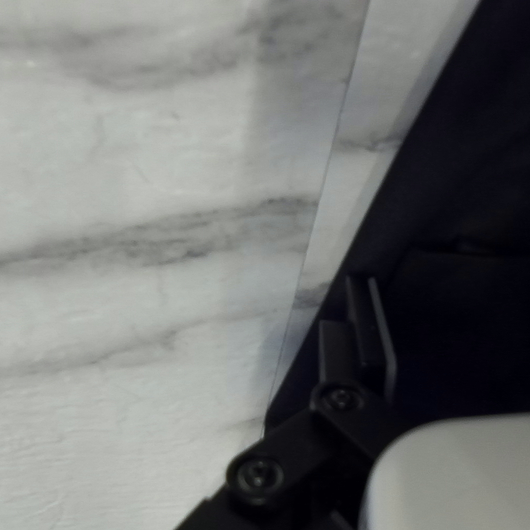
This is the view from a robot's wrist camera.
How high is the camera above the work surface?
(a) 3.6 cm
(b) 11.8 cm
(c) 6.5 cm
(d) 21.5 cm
b
